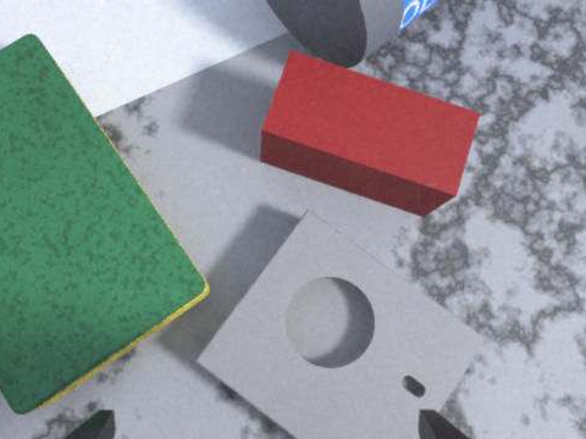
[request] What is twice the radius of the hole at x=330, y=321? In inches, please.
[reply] 1.1
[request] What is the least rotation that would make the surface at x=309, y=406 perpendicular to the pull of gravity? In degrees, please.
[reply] 0
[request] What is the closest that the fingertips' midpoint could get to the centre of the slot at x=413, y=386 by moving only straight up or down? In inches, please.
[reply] 1.8
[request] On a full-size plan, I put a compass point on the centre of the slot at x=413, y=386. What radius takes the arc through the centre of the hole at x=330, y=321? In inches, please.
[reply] 1.3
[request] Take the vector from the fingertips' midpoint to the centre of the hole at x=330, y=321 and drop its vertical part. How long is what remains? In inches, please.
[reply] 1.2
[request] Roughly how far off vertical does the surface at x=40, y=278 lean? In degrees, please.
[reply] 90
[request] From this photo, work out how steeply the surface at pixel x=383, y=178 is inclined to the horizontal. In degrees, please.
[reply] 89
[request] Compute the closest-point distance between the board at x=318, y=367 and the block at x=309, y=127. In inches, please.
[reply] 0.6
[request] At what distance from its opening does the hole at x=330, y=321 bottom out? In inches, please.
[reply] 0.3
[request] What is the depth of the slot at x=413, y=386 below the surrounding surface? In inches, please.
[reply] 0.2
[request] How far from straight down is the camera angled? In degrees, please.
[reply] 11
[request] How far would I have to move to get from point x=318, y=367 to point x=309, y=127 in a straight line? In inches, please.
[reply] 2.9
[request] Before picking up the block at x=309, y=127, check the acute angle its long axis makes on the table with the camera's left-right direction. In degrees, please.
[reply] 19
